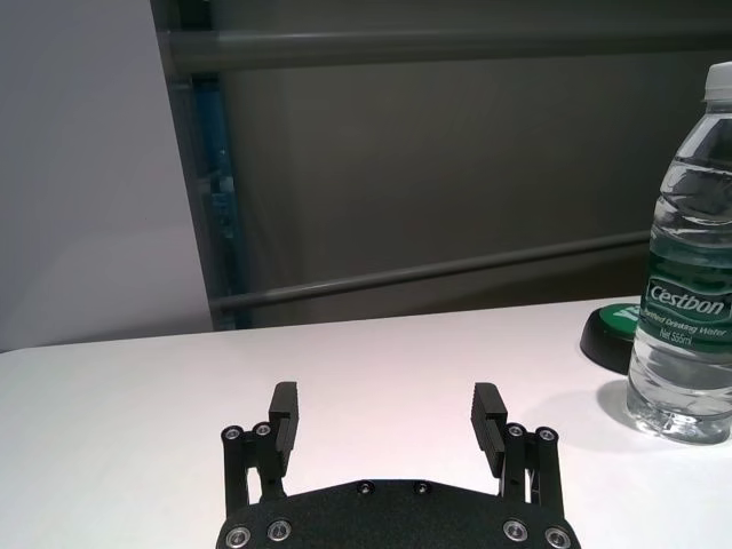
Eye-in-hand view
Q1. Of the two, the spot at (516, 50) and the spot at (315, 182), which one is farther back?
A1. spot at (315, 182)

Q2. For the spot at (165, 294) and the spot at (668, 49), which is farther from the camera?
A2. spot at (668, 49)

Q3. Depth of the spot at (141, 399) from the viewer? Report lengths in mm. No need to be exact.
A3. 387

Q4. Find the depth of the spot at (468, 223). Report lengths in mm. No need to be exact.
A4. 965

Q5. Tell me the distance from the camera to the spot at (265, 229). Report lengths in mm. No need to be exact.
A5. 891

